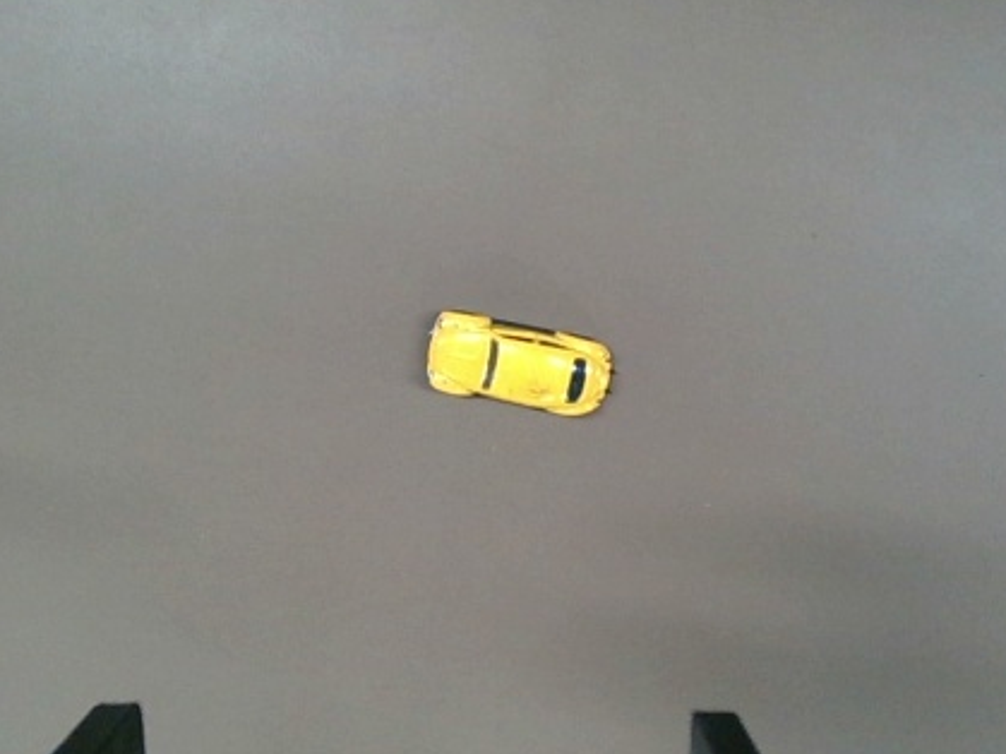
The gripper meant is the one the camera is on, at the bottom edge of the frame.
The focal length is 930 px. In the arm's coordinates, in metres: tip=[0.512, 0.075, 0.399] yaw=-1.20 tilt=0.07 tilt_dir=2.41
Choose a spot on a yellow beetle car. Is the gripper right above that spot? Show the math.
Yellow beetle car: pixel (515, 363)
Spot straight below the gripper: (501, 399)
Error right in the picture ≈ 0.009 m
Error up in the picture ≈ 0.023 m
Picture right, in the arm's axes = (cos(yaw), sin(yaw)) = (cos(-1.20), sin(-1.20)) = (0.362, -0.932)
Picture up, in the arm's axes = (-sin(yaw), cos(yaw)) = (0.932, 0.362)
Move = error right × picture right + error up × picture up = 0.009 × (0.362, -0.932) + 0.023 × (0.932, 0.362) = (0.025, 0.000) m
Target = tip + move = (0.512, 0.075) + (0.025, 0.000) = (0.537, 0.075) m
Distance to move = √(0.025² + 0.000²) = 0.025 m
Lined up (within 0.02 m)? 0.025 ≥ 0.02, so no
